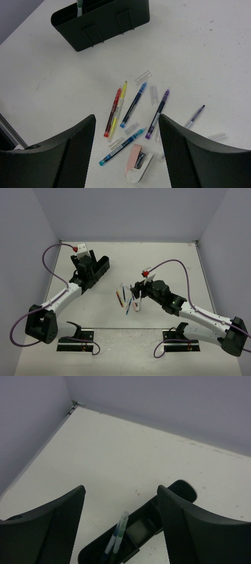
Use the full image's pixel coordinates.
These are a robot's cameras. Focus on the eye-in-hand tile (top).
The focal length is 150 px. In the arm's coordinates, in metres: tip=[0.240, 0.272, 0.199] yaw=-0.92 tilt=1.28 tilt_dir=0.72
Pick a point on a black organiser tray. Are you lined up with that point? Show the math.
Black organiser tray: pixel (102, 23)
Going straight down, the gripper lands at: (147, 138)
Error right in the image ~ -0.094 m
Error up in the image ~ 0.271 m
Image right, in the arm's axes = (cos(yaw), sin(yaw)) = (cos(-0.92), sin(-0.92)) = (0.606, -0.796)
Image up, in the arm's axes = (-sin(yaw), cos(yaw)) = (0.796, 0.606)
Move = error right * image right + error up * image up = -0.094 * (0.606, -0.796) + 0.271 * (0.796, 0.606) = (0.159, 0.239) m
Goal = tip + move = (0.240, 0.272) + (0.159, 0.239) = (0.399, 0.511) m
Length of the move = sqrt(0.159**2 + 0.239**2) = 0.287 m
Lined up (within 0.02 m)? 0.287 >= 0.02, so no
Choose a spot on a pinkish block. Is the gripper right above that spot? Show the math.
Pinkish block: pixel (138, 168)
Going straight down, the gripper lands at: (147, 138)
Error right in the image ~ -0.018 m
Error up in the image ~ -0.055 m
Image right, in the arm's axes = (cos(yaw), sin(yaw)) = (cos(-0.92), sin(-0.92)) = (0.606, -0.796)
Image up, in the arm's axes = (-sin(yaw), cos(yaw)) = (0.796, 0.606)
Move = error right * image right + error up * image up = -0.018 * (0.606, -0.796) + (-0.055) * (0.796, 0.606) = (-0.055, -0.019) m
Goal = tip + move = (0.240, 0.272) + (-0.055, -0.019) = (0.185, 0.253) m
Length of the move = sqrt((-0.055)**2 + (-0.019)**2) = 0.058 m
Lined up (within 0.02 m)? 0.058 >= 0.02, so no
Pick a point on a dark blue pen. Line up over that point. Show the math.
Dark blue pen: pixel (133, 105)
Going straight down, the gripper lands at: (147, 138)
Error right in the image ~ -0.028 m
Error up in the image ~ 0.073 m
Image right, in the arm's axes = (cos(yaw), sin(yaw)) = (cos(-0.92), sin(-0.92)) = (0.606, -0.796)
Image up, in the arm's axes = (-sin(yaw), cos(yaw)) = (0.796, 0.606)
Move = error right * image right + error up * image up = -0.028 * (0.606, -0.796) + 0.073 * (0.796, 0.606) = (0.041, 0.067) m
Goal = tip + move = (0.240, 0.272) + (0.041, 0.067) = (0.281, 0.339) m
Length of the move = sqrt(0.041**2 + 0.067**2) = 0.079 m
Lined up before moving (within 0.02 m)? 0.079 >= 0.02, so no
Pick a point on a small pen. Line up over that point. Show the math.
Small pen: pixel (195, 116)
Going straight down, the gripper lands at: (147, 138)
Error right in the image ~ 0.098 m
Error up in the image ~ 0.042 m
Image right, in the arm's axes = (cos(yaw), sin(yaw)) = (cos(-0.92), sin(-0.92)) = (0.606, -0.796)
Image up, in the arm's axes = (-sin(yaw), cos(yaw)) = (0.796, 0.606)
Move = error right * image right + error up * image up = 0.098 * (0.606, -0.796) + 0.042 * (0.796, 0.606) = (0.093, -0.053) m
Goal = tip + move = (0.240, 0.272) + (0.093, -0.053) = (0.333, 0.219) m
Length of the move = sqrt(0.093**2 + (-0.053)**2) = 0.107 m
Lined up before moving (within 0.02 m)? 0.107 >= 0.02, so no
